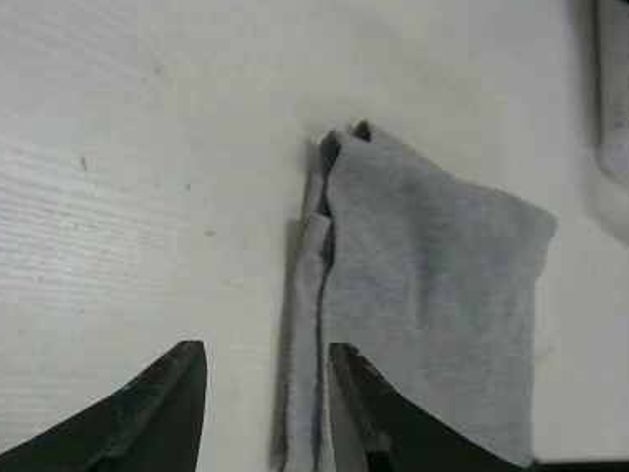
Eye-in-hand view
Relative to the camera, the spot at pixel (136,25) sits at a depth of 24.0 centimetres.
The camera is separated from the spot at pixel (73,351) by 20.4 centimetres.
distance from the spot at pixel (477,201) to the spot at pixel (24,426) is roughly 24.3 centimetres
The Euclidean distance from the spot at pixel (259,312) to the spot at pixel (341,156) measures 8.1 centimetres.
